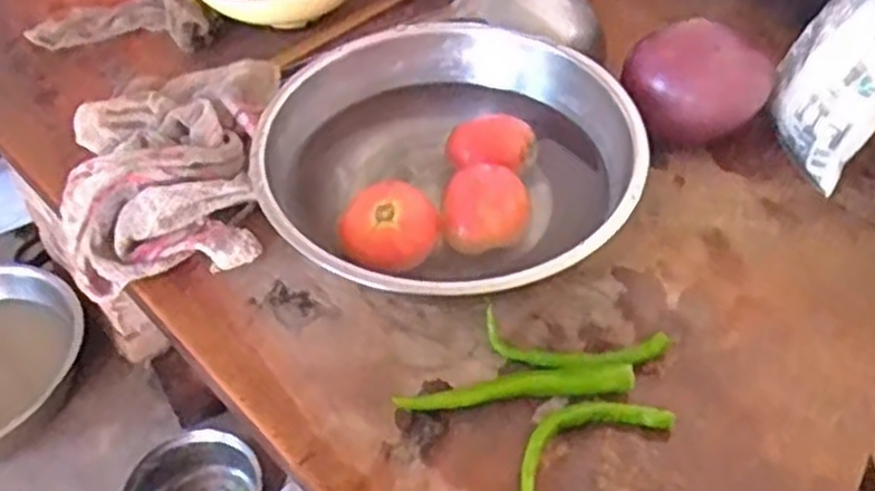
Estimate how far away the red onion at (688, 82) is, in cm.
60.1
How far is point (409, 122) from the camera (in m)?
0.522
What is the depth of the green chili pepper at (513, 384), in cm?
48.7
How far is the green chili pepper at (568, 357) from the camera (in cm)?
50.3
